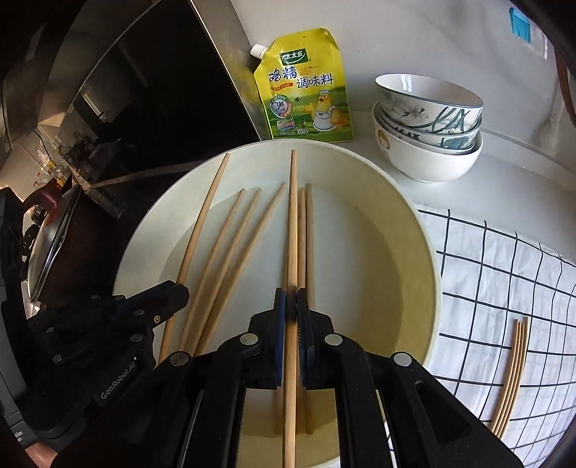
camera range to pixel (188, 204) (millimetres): 245
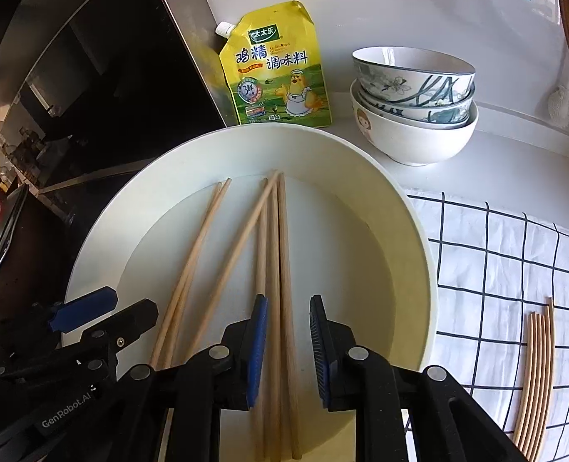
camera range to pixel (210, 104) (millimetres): 271
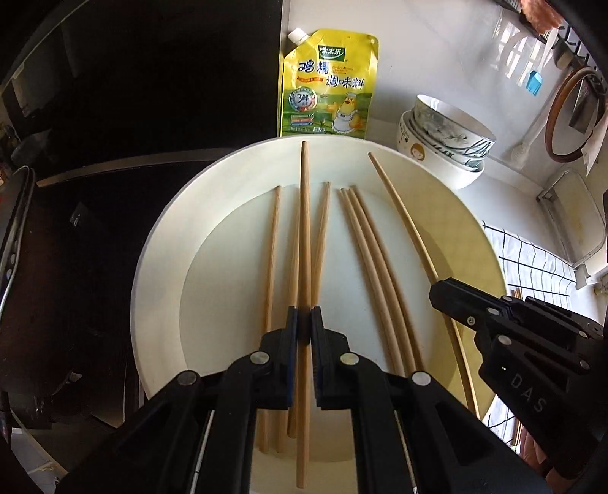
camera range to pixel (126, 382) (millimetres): 144
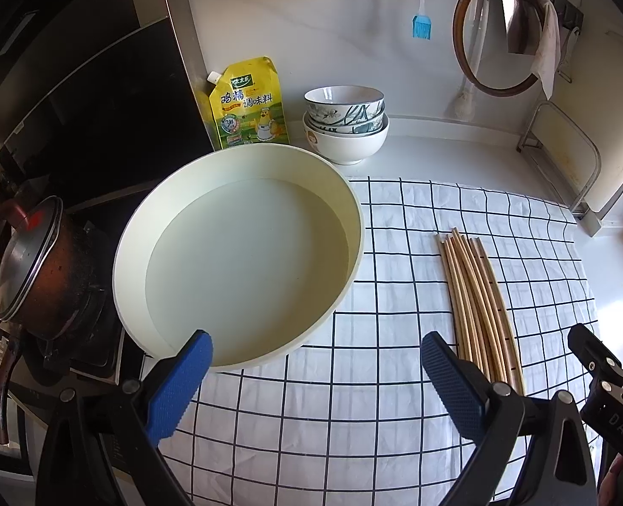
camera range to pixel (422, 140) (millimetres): 451
